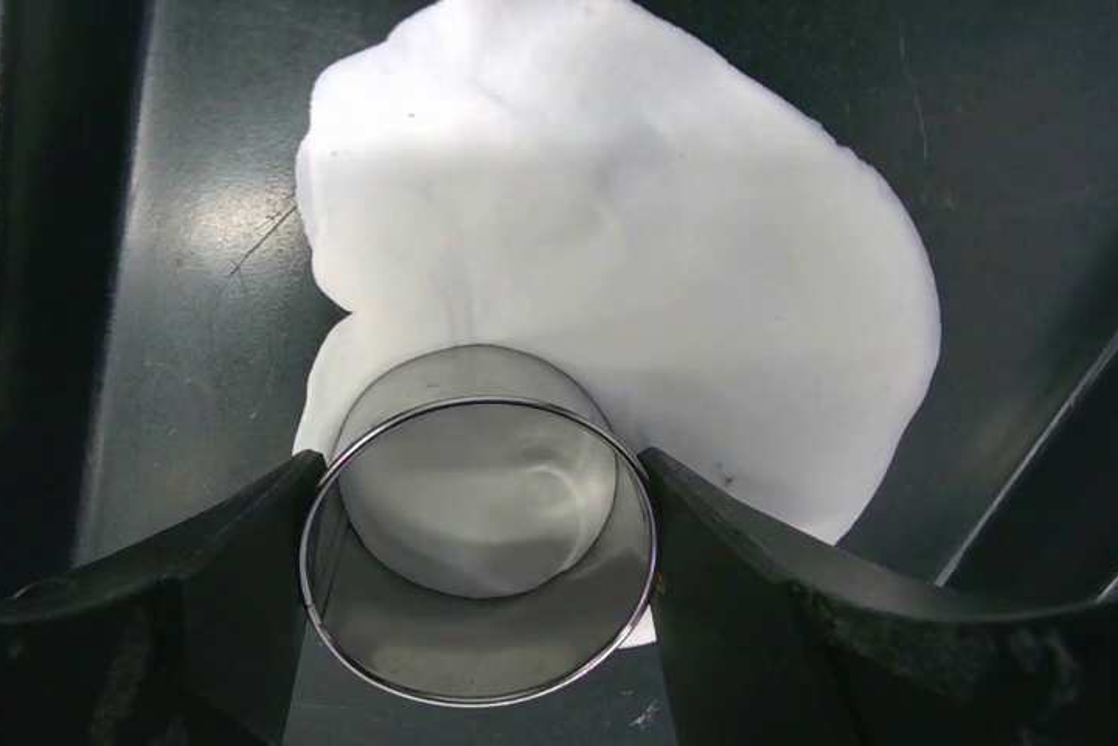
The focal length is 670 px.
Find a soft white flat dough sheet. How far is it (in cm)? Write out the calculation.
Location: (626, 232)
Endpoints: (298, 195), (938, 308)
Apparent span = √((938 - 298)² + (308 - 195)²) = 650 px
True span ≈ 12.9 cm
Distance = focal length · true span / apparent span = 670 · 12.9 / 650 = 13.3 cm
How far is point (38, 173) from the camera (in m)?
0.126
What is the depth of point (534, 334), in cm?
13.7
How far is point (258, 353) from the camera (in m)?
0.147
